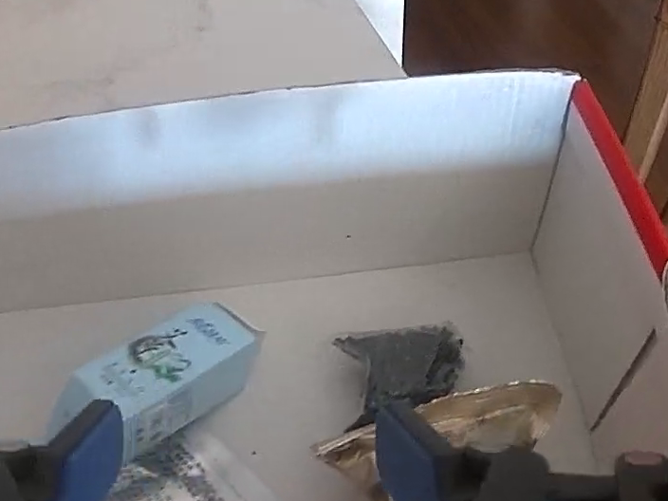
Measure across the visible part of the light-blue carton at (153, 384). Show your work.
Real size ~ 3.9 cm
Edges: (130, 342), (179, 430)
Size in pixels = sqrt((179 - 130)**2 + (430 - 342)**2) = 101 px
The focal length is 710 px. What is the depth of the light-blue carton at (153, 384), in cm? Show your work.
Depth = focal length * real size / size in pixels = 710 * 3.9 / 101 = 27.4 cm
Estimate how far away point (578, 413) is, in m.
0.269
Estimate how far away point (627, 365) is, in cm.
22.5
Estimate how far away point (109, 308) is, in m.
0.327
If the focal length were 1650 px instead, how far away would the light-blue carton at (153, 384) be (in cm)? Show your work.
Depth = focal length * real size / size in pixels = 1650 * 3.9 / 101 = 63.7 cm
